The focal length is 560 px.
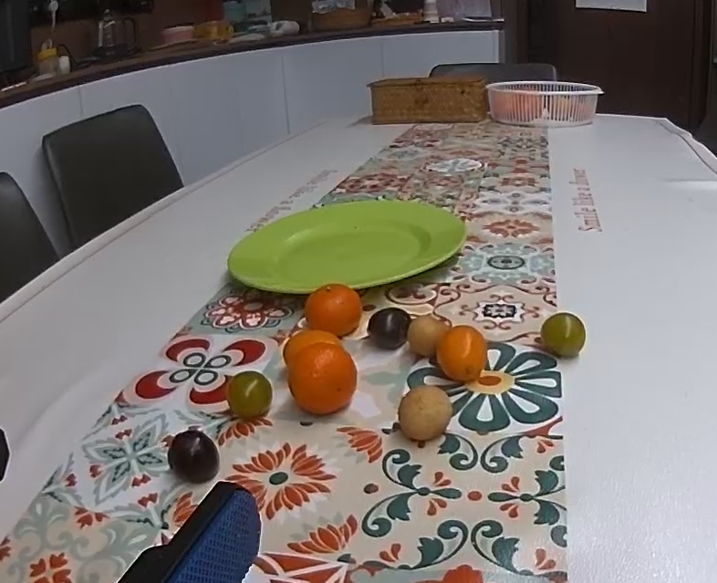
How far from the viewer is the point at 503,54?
2.059 metres

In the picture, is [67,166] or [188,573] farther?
[67,166]

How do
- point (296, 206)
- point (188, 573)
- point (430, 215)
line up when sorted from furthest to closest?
1. point (296, 206)
2. point (430, 215)
3. point (188, 573)

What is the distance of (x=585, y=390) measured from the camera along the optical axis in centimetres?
30.2

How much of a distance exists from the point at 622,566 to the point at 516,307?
234mm

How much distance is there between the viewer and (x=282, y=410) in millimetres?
327

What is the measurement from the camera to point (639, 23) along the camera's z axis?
83.29 inches

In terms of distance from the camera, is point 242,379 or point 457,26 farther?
point 457,26

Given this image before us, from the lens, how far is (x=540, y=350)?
1.136ft

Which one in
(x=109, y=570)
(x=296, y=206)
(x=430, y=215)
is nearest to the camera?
(x=109, y=570)

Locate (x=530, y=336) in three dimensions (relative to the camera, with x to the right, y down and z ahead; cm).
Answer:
(11.5, 3.0, 36.4)

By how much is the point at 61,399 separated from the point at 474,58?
202.3cm

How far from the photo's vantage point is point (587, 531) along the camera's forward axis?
0.212 m

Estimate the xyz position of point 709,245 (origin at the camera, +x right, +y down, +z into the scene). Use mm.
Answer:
(338, -49, 472)

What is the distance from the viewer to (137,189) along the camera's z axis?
129.2cm

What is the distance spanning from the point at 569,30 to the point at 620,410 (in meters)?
2.456

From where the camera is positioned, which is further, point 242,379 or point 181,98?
point 181,98

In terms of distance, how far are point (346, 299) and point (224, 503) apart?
290 mm

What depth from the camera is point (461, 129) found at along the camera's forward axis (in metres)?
1.123

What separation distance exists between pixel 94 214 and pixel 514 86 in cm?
102.1

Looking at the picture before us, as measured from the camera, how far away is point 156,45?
195.0 centimetres

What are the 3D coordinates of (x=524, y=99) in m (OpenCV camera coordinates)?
(0.335, -0.408, 1.101)

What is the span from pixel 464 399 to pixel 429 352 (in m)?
0.047
